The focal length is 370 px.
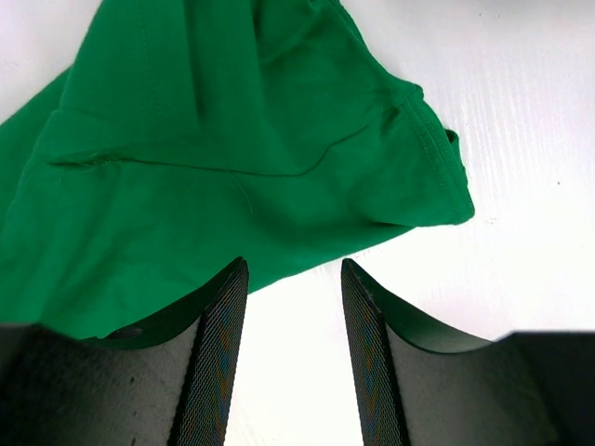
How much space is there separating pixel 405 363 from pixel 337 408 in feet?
0.792

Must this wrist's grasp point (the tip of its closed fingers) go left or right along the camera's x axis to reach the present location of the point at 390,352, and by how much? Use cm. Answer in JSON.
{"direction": "right", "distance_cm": 2.1}

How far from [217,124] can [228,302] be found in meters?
0.110

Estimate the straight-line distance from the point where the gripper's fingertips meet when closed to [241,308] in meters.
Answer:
0.027

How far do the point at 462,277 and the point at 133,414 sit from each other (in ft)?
0.799

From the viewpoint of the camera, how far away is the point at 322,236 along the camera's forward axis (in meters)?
0.215

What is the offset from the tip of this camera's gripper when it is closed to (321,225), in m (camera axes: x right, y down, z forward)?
(0.016, -0.016, 0.064)

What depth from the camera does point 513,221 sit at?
0.248 m

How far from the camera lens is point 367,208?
211 millimetres

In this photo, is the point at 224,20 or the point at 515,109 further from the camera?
the point at 515,109

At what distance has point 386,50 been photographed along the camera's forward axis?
21.1 cm

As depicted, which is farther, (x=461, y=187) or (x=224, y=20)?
(x=461, y=187)

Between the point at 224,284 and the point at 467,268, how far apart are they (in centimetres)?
19.9

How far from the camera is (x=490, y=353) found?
0.041m

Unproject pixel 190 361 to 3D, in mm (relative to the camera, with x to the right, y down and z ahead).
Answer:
(-22, 28, 74)

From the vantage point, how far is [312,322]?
0.252 m

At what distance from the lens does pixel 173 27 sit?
0.483 feet

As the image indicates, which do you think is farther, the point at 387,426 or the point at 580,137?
the point at 580,137

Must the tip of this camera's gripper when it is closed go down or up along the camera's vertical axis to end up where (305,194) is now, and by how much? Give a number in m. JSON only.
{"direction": "up", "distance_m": 0.034}

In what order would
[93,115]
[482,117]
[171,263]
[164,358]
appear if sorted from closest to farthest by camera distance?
[164,358]
[93,115]
[171,263]
[482,117]

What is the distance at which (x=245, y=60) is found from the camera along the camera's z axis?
177 mm

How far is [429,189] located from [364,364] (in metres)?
0.133

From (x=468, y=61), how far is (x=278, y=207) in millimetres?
144

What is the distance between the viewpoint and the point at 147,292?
0.208 meters

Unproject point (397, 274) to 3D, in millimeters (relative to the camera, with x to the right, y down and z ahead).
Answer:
(67, 36, 249)

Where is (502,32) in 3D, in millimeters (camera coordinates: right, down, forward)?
(122, -113, 215)

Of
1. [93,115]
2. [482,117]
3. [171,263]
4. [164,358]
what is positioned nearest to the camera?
[164,358]
